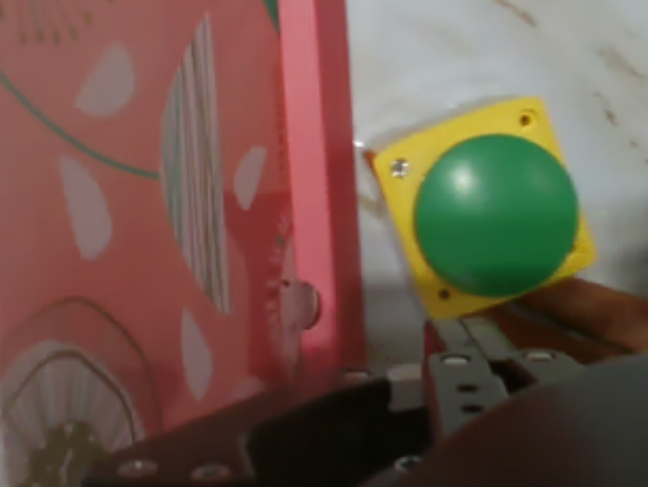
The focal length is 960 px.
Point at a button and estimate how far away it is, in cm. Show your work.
Location: (493, 213)
Edge pixels: (415, 215), (578, 215)
Apparent span = 578 - 415 = 163 px
Actual span: about 5.9 cm
Distance from the camera = focal length * actual span / apparent span = 960 * 5.9 / 163 = 34.7 cm
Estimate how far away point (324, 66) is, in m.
0.41
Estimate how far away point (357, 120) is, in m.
0.43
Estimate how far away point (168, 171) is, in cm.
31.0
